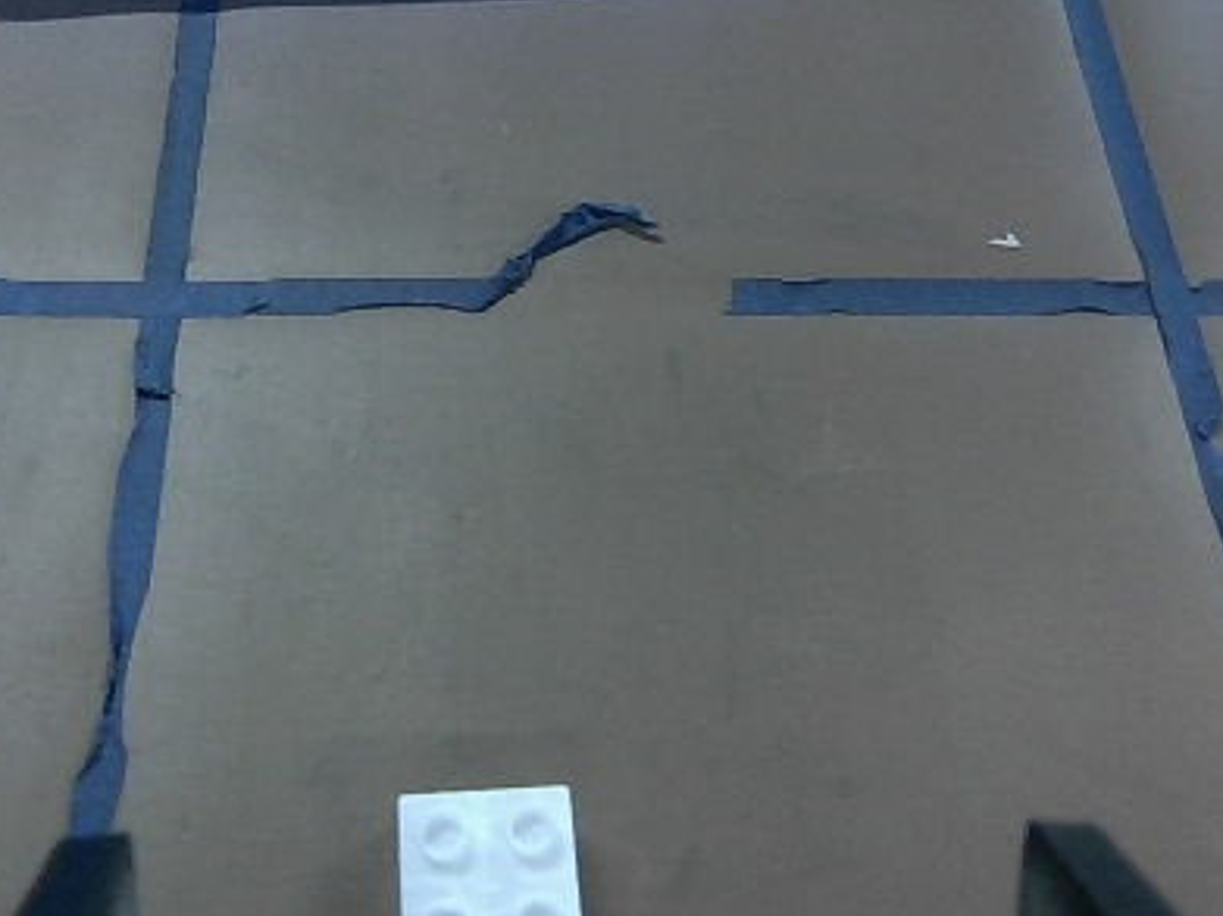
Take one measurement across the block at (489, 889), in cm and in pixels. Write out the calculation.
Real size: about 3.1 cm
Opposite edges: (401, 894), (576, 885)
Size in the image = sqrt((576 - 401)^2 + (894 - 885)^2) = 175 px
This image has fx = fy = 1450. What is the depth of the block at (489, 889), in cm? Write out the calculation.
Distance from the camera = focal length * real size / size in the image = 1450 * 3.1 / 175 = 25.7 cm
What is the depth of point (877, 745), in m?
0.29
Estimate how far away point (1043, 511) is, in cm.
31.6
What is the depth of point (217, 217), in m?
0.36
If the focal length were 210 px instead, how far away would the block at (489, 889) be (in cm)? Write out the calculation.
Distance from the camera = focal length * real size / size in the image = 210 * 3.1 / 175 = 3.7 cm
